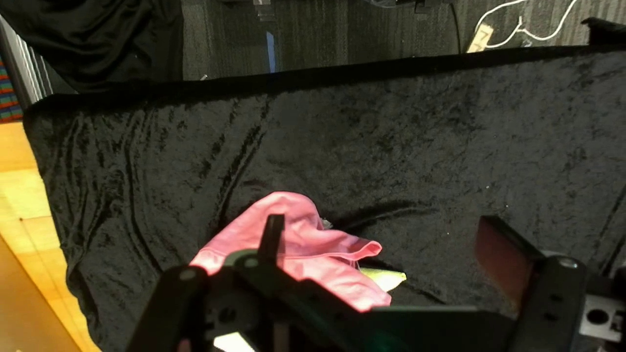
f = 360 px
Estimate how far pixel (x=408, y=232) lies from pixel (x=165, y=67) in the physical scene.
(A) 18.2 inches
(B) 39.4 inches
(B)
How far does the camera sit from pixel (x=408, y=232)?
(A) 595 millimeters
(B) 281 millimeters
(A)
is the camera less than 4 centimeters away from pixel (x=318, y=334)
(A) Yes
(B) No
(B)
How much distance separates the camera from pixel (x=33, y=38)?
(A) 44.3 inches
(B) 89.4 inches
(A)
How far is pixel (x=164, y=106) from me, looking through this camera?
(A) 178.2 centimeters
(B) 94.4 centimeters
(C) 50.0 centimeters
(C)
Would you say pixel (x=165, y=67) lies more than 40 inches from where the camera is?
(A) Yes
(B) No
(A)
